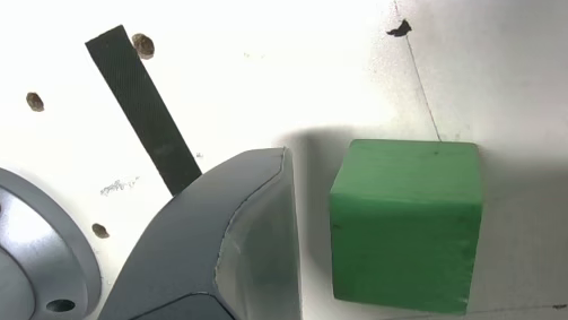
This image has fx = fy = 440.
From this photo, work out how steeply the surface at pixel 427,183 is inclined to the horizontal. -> ~90 deg
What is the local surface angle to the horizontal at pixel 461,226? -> ~3 deg
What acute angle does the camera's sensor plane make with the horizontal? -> ~31 deg
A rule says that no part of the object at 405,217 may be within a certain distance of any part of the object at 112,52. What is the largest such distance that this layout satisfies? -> ~7 centimeters
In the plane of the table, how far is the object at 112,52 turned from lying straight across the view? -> ~65 deg
